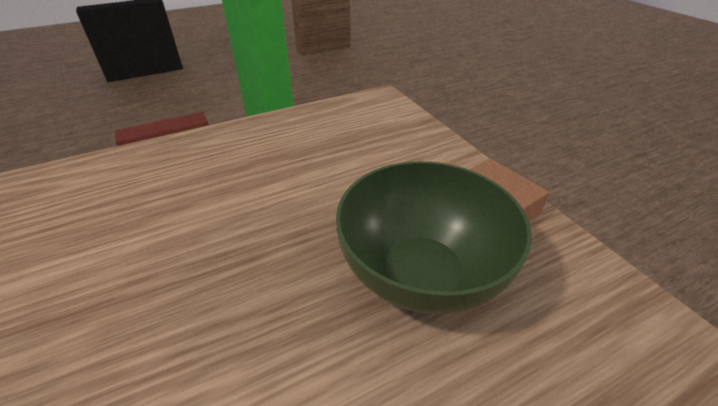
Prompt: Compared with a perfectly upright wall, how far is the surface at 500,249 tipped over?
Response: 37°

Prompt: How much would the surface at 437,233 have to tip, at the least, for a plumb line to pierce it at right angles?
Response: 33°

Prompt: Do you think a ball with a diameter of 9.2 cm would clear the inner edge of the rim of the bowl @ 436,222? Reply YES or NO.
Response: YES

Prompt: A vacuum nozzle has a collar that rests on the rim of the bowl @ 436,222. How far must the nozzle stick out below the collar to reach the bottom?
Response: 5.6 cm

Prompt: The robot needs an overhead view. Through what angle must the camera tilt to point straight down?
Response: 49°

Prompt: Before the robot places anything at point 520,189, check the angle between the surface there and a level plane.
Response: 0°

